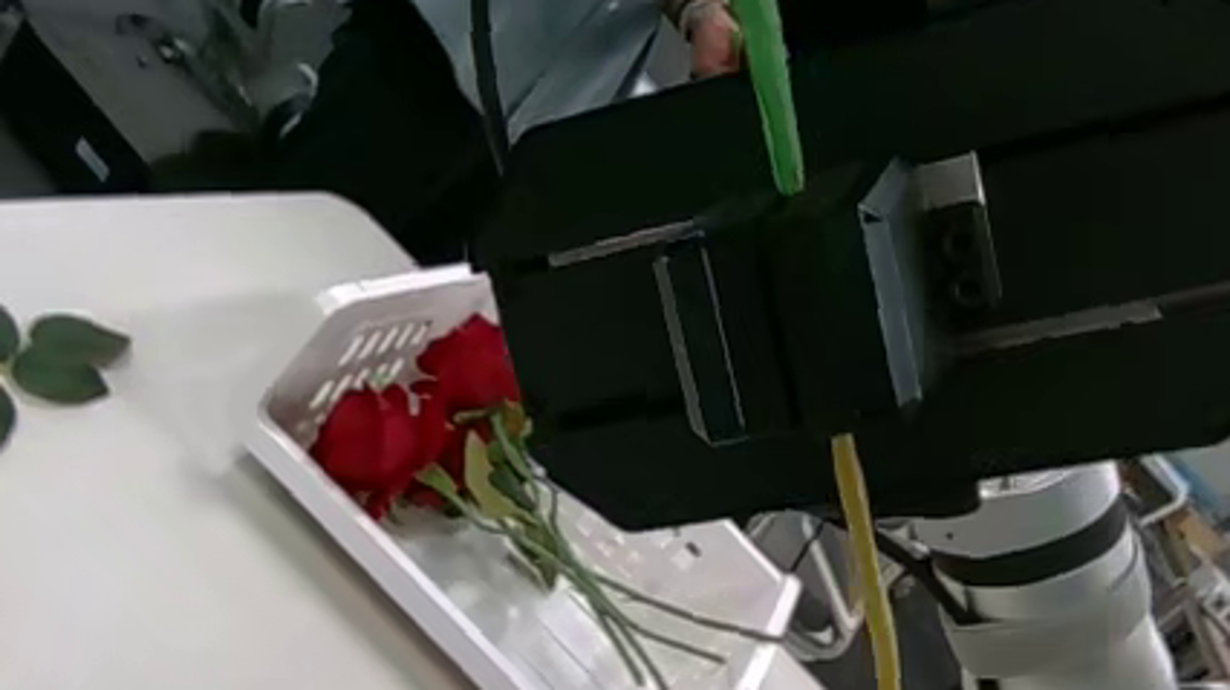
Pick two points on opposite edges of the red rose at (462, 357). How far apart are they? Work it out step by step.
Real span ≈ 5.8 cm
Edge pixels: (453, 330), (480, 409)
Apparent span = √((480 − 453)² + (409 − 330)²) = 83 px
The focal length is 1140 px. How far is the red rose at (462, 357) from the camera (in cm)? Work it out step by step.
Distance = focal length × real span ÷ apparent span = 1140 × 5.8 ÷ 83 = 79.7 cm
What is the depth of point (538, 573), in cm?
85.5
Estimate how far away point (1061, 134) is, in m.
0.151
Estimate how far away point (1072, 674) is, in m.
0.365
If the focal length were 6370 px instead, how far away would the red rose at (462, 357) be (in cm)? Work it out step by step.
Distance = focal length × real span ÷ apparent span = 6370 × 5.8 ÷ 83 = 445.1 cm
